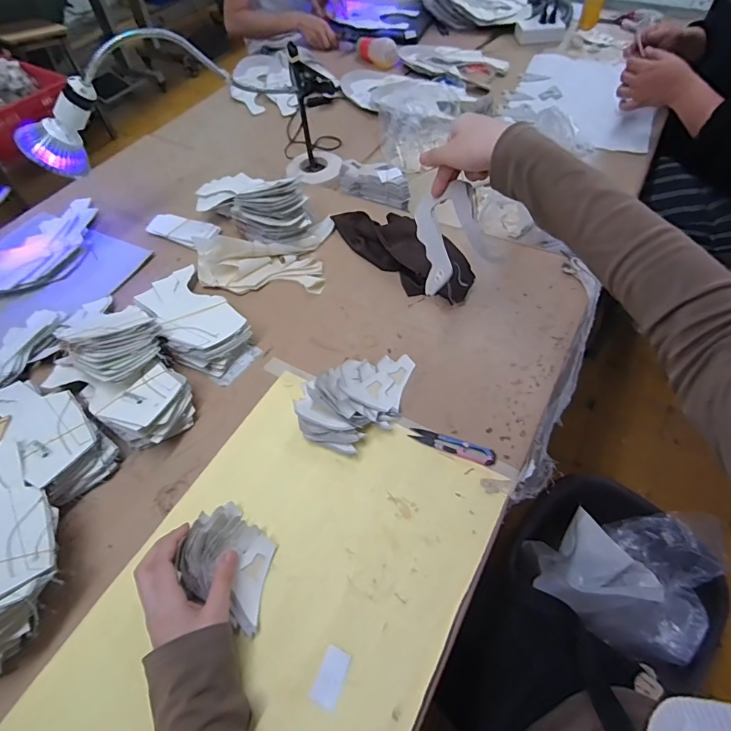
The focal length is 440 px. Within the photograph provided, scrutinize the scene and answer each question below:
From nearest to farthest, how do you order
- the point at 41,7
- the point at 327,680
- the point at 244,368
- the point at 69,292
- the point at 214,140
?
the point at 327,680 → the point at 244,368 → the point at 69,292 → the point at 214,140 → the point at 41,7

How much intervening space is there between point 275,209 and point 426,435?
15.88 inches

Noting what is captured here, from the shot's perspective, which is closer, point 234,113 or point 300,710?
point 300,710

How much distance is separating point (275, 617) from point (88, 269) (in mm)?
611

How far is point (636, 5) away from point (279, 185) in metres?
1.361

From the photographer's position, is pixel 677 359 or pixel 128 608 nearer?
pixel 677 359

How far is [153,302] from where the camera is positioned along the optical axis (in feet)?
2.048

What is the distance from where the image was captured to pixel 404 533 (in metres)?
0.458

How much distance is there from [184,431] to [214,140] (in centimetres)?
70.6

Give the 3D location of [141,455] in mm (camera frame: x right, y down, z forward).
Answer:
(-265, 107, 516)

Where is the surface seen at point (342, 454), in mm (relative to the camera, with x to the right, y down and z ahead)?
(-27, 103, 505)

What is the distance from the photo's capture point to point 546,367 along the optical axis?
0.558 m

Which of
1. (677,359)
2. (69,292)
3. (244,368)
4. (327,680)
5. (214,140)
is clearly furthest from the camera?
(214,140)

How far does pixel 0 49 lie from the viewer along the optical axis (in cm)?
187.3

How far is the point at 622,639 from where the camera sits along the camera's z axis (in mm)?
720

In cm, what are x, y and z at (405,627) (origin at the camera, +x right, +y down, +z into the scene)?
(3.7, 24.6, 40.9)

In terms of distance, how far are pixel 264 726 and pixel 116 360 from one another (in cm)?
40.1

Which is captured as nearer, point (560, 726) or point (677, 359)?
point (677, 359)

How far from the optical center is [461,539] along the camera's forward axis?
17.73 inches

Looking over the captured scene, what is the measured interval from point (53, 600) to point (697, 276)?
62.2 centimetres

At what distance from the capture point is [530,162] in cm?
38.2

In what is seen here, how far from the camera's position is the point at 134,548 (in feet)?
1.526

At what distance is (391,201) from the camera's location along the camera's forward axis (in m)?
0.775
